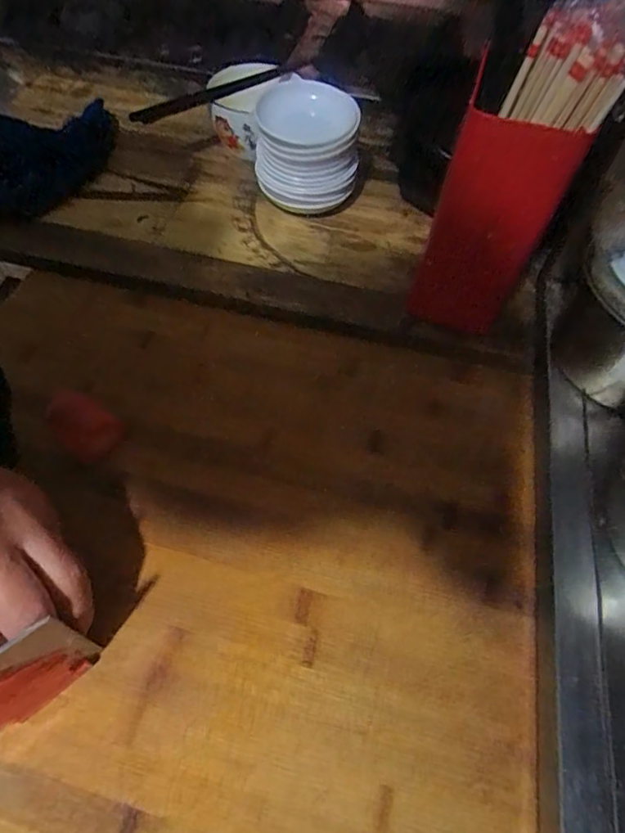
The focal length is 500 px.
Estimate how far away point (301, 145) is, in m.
0.431
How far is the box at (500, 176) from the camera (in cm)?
36.2
